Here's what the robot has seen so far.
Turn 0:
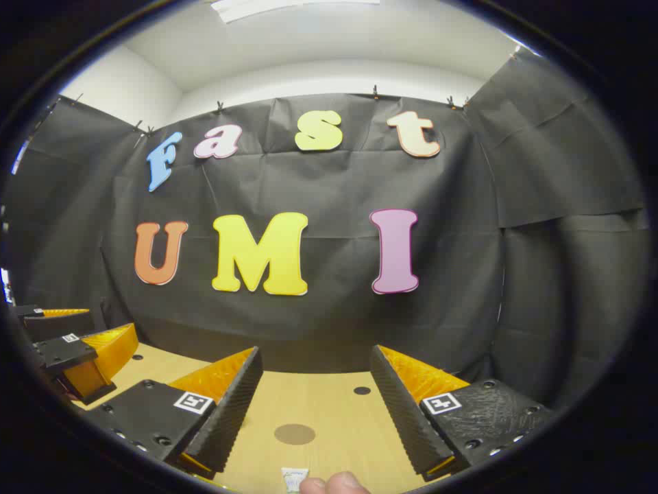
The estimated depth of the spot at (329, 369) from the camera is 658 millimeters.
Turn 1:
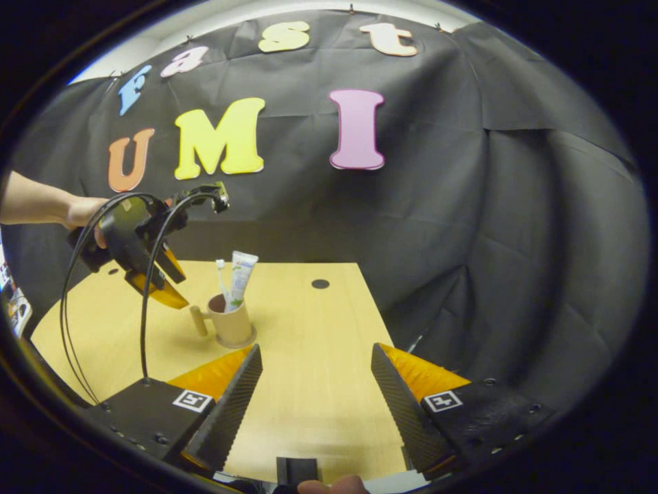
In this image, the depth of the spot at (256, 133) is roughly 569 millimeters.
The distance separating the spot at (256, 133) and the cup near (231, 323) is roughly 601 millimeters.
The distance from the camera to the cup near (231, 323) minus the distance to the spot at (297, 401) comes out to 88 millimeters.
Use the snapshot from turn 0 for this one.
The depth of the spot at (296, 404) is 455 millimeters.
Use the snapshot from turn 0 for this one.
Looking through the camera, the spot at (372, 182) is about 733 millimeters away.
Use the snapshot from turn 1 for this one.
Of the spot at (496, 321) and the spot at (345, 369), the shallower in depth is the spot at (345, 369).
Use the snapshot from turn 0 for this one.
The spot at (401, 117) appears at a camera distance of 775 millimeters.
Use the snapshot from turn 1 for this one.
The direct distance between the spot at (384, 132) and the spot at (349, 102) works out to 143 millimeters.
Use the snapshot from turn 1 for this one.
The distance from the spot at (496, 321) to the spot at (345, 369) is 541 millimeters.
